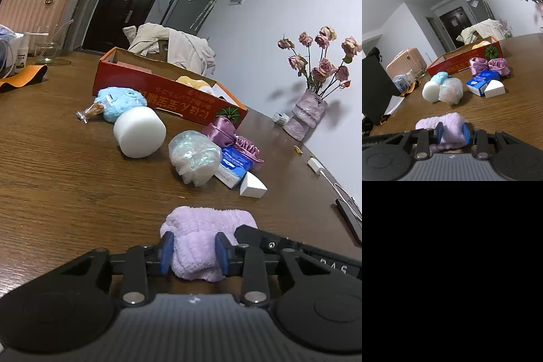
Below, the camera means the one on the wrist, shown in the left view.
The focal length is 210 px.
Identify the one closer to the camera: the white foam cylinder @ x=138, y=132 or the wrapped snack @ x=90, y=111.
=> white foam cylinder
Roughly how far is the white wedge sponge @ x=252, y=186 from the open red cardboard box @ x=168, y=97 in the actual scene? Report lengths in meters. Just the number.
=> 0.232
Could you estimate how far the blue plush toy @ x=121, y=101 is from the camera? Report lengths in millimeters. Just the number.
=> 296
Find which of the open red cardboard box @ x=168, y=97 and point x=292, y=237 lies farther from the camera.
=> open red cardboard box @ x=168, y=97
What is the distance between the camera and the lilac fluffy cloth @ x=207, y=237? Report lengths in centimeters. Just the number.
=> 15.0
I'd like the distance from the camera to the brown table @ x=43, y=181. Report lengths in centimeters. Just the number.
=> 17.4
